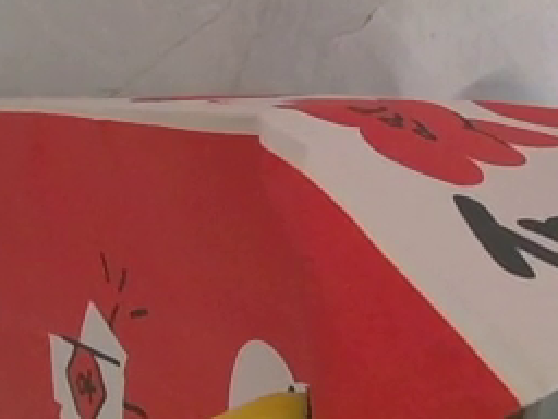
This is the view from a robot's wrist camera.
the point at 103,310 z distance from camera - 164 millimeters
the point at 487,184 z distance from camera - 101 millimeters
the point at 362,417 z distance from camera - 73 millimeters
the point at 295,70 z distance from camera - 364 millimeters
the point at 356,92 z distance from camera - 383 millimeters
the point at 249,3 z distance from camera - 348 millimeters
